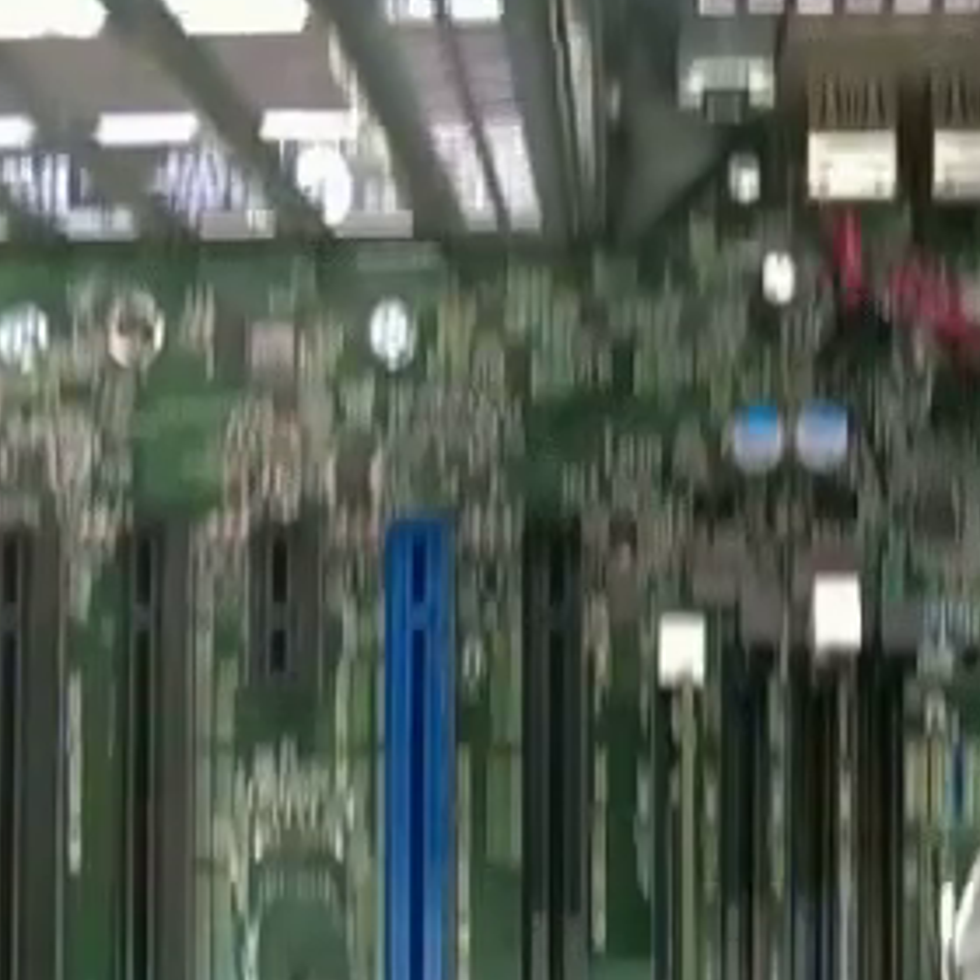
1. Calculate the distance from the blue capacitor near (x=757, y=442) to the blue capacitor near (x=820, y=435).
9 millimeters.
